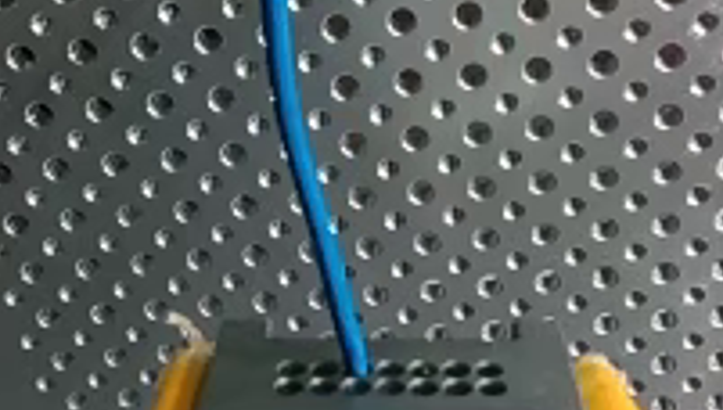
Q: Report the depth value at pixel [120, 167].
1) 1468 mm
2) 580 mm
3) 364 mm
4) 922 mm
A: 3
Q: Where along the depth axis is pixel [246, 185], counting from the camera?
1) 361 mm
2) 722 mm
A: 1
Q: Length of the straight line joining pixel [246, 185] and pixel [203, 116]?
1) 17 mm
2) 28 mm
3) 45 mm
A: 2
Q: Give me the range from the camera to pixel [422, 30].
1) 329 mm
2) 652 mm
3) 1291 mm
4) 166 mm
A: 1
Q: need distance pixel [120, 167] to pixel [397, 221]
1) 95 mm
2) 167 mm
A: 1
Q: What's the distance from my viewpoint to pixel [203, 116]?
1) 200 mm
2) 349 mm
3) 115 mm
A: 2
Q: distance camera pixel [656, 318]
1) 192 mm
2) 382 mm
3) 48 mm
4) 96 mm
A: 2
